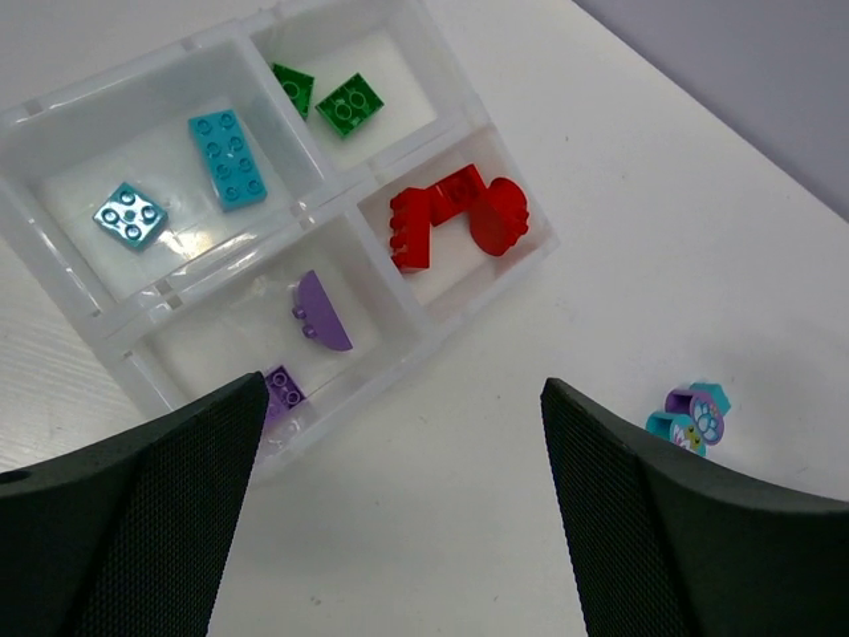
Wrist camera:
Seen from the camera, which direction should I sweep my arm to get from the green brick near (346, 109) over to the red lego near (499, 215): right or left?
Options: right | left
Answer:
right
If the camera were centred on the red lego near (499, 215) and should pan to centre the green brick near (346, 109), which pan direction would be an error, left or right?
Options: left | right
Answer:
right
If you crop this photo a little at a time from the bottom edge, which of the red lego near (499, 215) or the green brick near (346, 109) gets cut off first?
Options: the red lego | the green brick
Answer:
the red lego
